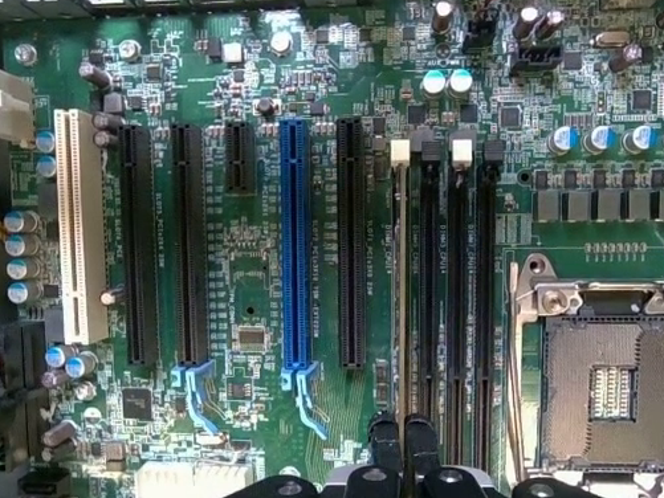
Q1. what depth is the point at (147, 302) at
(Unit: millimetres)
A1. 202

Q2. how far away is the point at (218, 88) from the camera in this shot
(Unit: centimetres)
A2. 20.2

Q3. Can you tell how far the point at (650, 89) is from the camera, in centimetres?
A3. 18.3

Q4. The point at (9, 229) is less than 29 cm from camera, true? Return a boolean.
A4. true

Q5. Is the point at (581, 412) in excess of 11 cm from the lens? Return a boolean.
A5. true

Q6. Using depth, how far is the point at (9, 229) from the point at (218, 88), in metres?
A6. 0.096

